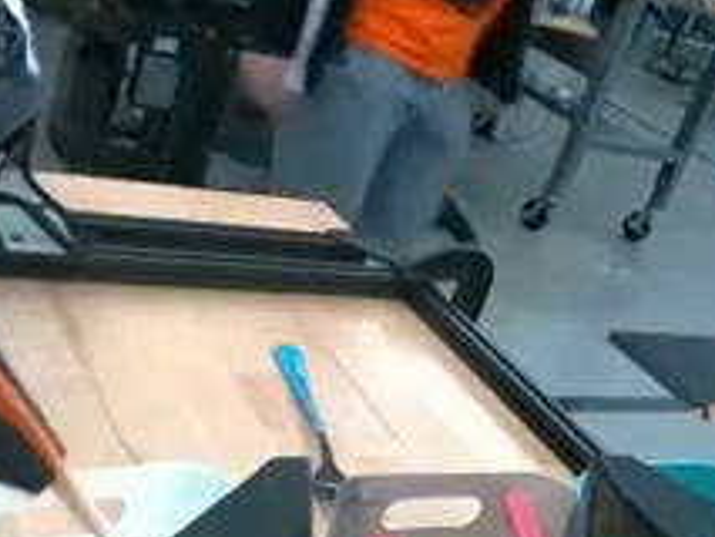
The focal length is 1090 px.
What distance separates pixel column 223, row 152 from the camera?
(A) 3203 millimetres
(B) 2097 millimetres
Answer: A
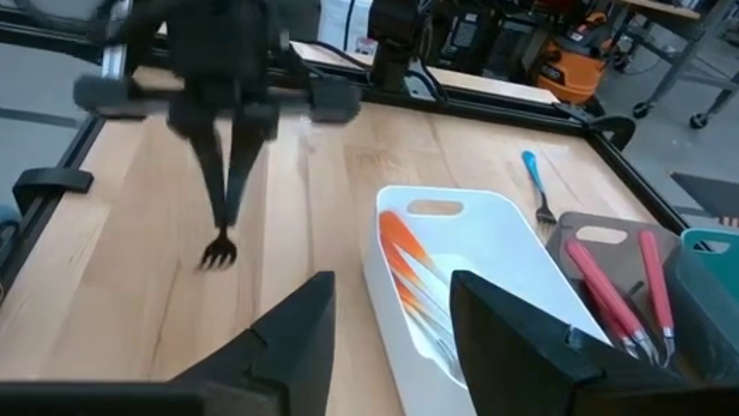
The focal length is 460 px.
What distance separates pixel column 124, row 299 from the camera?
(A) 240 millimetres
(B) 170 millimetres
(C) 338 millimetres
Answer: C
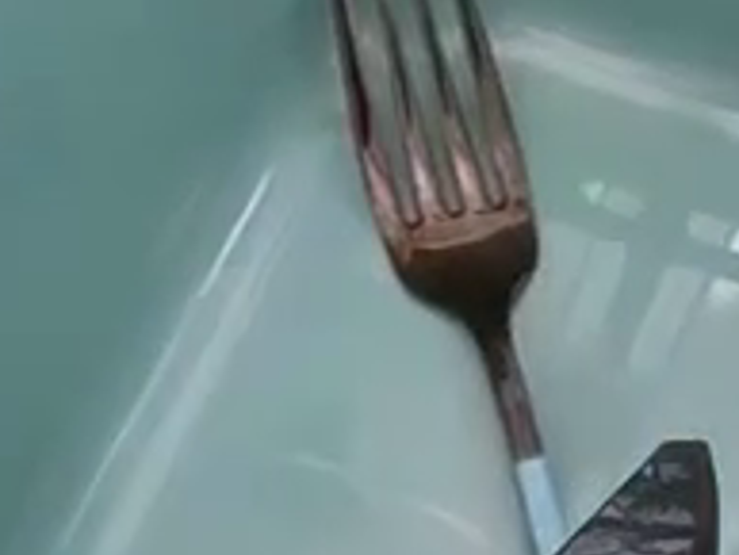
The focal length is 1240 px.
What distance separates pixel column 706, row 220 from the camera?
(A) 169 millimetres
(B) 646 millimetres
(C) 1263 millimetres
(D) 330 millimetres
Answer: A
